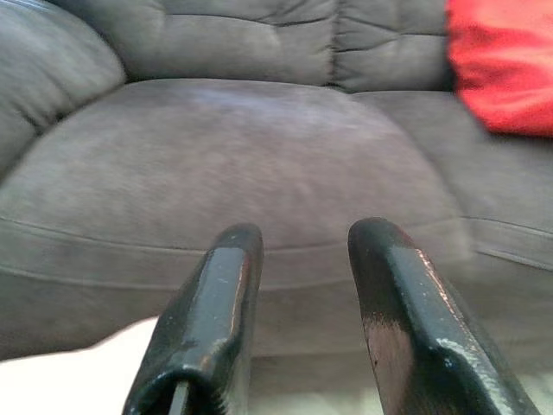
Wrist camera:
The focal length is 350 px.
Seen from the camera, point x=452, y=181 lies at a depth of 429 mm.
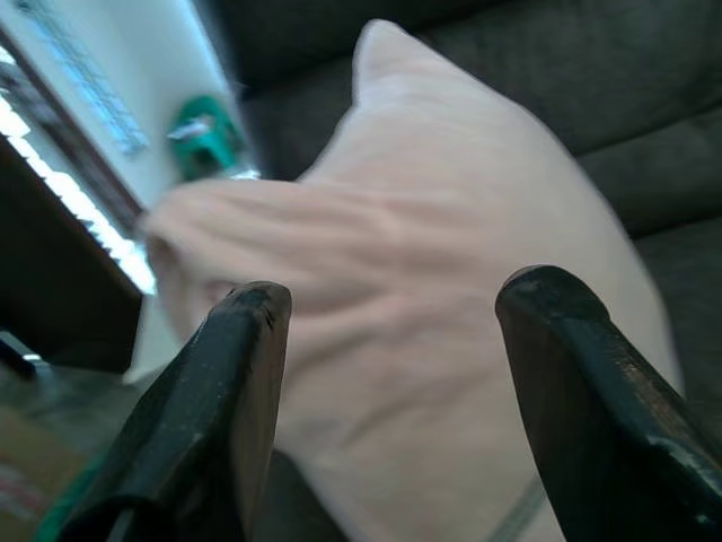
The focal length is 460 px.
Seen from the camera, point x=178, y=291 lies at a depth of 212 mm.
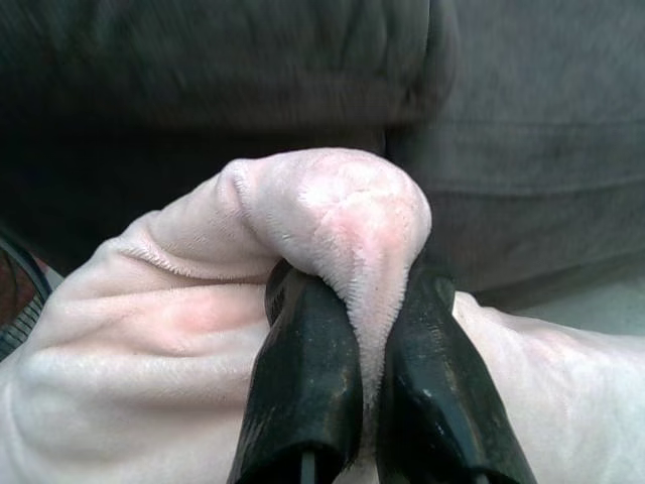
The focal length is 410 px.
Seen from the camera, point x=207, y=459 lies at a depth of 100 mm.
